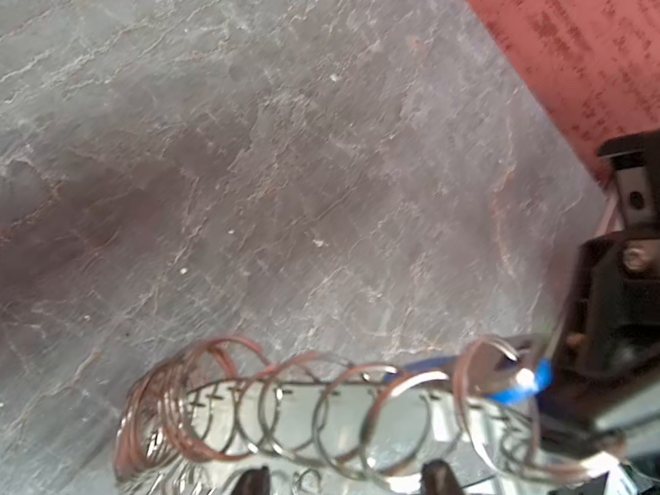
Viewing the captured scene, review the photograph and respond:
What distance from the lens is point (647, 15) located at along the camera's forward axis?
22.60 inches

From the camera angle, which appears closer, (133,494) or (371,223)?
(133,494)

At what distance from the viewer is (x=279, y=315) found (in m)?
0.334

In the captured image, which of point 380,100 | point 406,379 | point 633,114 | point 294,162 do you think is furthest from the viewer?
point 633,114

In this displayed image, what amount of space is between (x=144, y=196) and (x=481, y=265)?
0.271m

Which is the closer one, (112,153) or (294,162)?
(112,153)

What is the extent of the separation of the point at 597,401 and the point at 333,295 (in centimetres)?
25.4

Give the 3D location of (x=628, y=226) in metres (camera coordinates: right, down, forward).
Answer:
(0.096, -0.007, 0.178)

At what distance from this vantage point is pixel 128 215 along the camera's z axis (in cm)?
30.1

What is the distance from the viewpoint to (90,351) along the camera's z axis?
26.9 cm

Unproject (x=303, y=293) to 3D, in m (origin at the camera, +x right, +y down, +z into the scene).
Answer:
(-0.016, 0.024, 0.348)

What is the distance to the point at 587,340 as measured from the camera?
0.442 ft

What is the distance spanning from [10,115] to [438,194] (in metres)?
0.306

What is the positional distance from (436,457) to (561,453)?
2.5 centimetres

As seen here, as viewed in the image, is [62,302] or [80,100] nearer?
[62,302]

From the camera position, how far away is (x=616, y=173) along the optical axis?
17.8 centimetres

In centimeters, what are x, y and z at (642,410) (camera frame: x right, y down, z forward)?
(6.0, 2.9, 11.1)

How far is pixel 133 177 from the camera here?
31.0 centimetres

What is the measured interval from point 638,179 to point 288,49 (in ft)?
0.991

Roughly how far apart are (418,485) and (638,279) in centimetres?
9.0

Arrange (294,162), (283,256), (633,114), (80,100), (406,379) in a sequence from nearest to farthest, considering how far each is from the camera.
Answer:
(406,379), (80,100), (283,256), (294,162), (633,114)

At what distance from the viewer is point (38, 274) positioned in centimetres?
26.8

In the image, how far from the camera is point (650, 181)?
6.50 inches
